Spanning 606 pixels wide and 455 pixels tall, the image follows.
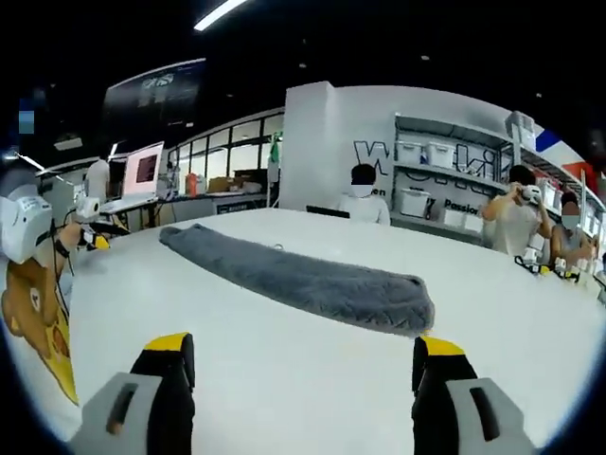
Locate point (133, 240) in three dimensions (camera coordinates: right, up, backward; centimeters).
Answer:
(-62.5, 1.1, -53.0)

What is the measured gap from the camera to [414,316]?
0.223 m

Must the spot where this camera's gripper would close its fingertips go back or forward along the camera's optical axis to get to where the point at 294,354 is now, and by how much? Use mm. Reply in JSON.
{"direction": "forward", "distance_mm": 70}

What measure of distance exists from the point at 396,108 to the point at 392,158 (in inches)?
30.12

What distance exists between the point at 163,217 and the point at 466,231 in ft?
10.106

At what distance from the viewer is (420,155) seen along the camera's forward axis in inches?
66.22

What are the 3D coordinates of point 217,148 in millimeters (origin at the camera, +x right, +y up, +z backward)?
(-2235, 2420, -4323)

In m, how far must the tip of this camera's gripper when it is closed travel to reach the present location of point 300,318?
0.146

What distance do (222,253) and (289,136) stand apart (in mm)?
2812

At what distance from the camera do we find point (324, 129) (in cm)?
245.9

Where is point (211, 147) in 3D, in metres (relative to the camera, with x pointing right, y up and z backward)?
(-2.463, 2.529, -4.413)

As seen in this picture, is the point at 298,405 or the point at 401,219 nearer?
the point at 298,405

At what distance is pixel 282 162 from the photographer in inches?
111.99

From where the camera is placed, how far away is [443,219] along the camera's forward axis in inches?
67.08

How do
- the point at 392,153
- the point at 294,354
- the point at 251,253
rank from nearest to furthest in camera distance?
the point at 294,354, the point at 251,253, the point at 392,153

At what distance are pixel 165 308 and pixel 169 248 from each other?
1.024 ft

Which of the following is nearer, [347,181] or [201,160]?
[347,181]

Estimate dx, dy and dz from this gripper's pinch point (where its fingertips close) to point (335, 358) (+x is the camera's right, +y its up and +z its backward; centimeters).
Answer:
(2.3, -7.3, -6.6)

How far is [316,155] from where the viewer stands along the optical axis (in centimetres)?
260.8

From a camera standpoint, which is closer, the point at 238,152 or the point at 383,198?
the point at 383,198

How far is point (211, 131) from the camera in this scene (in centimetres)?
419.5

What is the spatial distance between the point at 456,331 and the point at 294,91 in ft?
11.168

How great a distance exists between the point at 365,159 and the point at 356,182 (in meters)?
0.830

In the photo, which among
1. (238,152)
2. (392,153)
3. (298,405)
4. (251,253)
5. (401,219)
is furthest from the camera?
(238,152)

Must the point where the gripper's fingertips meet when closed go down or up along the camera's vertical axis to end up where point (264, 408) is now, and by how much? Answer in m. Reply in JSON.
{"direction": "down", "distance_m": 0.090}

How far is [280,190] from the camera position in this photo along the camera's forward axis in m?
2.942

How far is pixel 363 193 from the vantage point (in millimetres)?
1767
